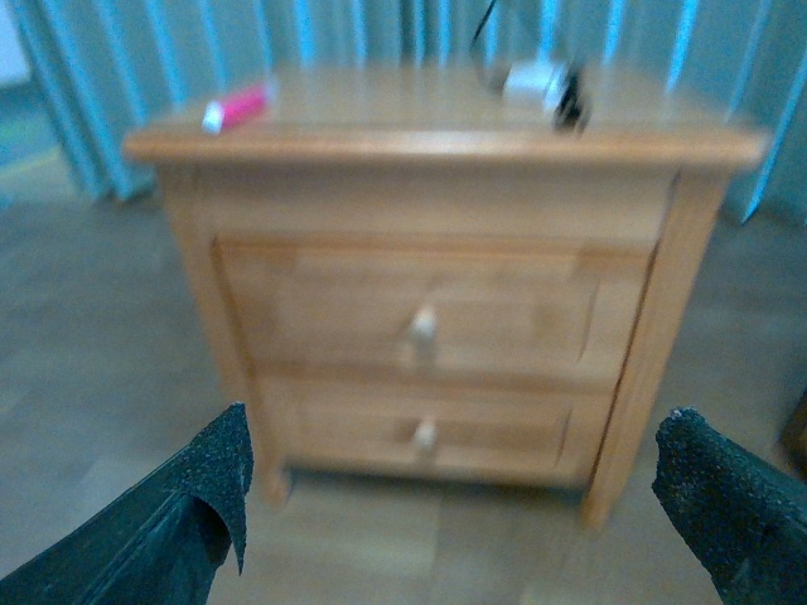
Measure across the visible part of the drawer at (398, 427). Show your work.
True size ≈ 35.4 cm
Opposite edges: (275, 420), (599, 440)
Apparent size = √((599 - 275)² + (440 - 420)²) = 325 px
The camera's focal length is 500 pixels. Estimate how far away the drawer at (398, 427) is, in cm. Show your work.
Distance = focal length × true size / apparent size = 500 × 35.4 / 325 = 54.5 cm
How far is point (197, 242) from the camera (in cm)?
44.5
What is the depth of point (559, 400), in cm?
50.2
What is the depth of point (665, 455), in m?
0.098
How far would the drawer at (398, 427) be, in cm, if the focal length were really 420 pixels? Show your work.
Distance = focal length × true size / apparent size = 420 × 35.4 / 325 = 45.7 cm
